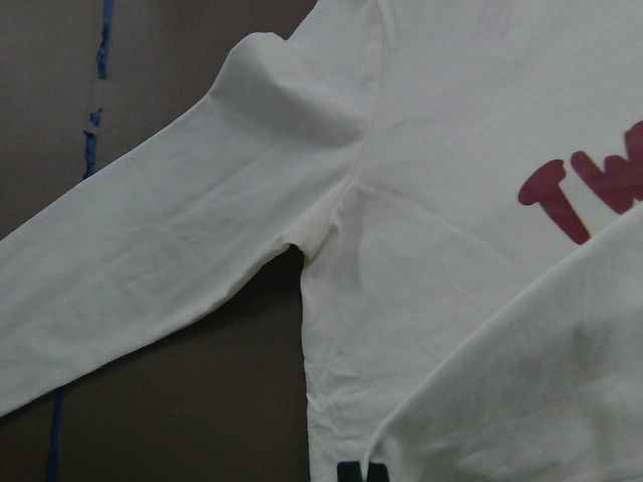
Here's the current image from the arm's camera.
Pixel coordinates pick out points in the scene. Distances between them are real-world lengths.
Prompt: Measure the straight-line distance from the spot at pixel 414,127 to the spot at pixel 25,117. No need to be exact.
Response: The estimated distance from the spot at pixel 25,117 to the spot at pixel 414,127 is 327 mm.

Prompt: Is the camera more than 600 mm away from the spot at pixel 309,305?
Response: no

Prompt: Of the two, the spot at pixel 25,117 and the spot at pixel 296,436, which is closest to the camera?
Response: For the spot at pixel 25,117 versus the spot at pixel 296,436, closer to the camera is the spot at pixel 296,436.

Prompt: What's the range from the camera to the spot at pixel 410,293? No need to be exact.
Response: Looking through the camera, the spot at pixel 410,293 is about 267 mm away.

